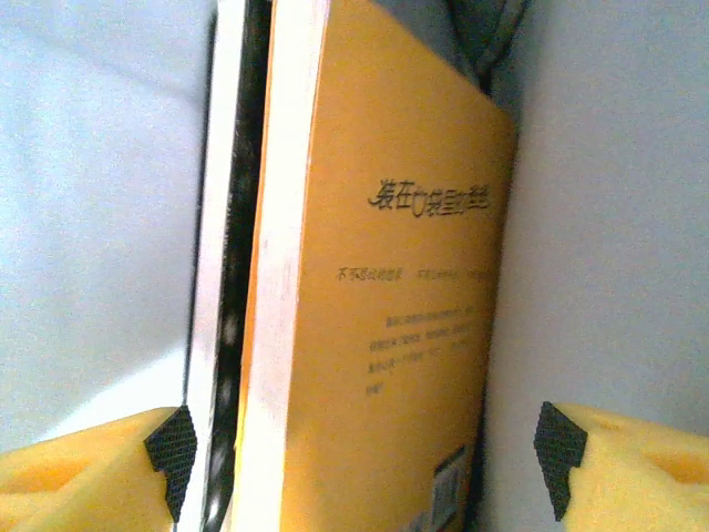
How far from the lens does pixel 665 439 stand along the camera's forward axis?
0.235 ft

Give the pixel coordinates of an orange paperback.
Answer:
(388,278)

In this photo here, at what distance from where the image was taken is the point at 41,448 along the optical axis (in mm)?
72

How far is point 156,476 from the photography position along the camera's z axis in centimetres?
7.9

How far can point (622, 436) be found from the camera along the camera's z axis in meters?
0.07

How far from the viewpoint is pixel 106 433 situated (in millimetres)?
77

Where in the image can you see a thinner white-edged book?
[228, 222]

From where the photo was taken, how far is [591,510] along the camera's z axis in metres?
0.07

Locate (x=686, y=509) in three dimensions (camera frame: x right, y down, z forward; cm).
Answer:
(4.2, 3.1, 5.4)

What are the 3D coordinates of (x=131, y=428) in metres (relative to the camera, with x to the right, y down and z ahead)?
(-0.042, 0.030, 0.079)

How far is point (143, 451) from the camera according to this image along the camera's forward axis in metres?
0.07

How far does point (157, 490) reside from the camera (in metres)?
0.08
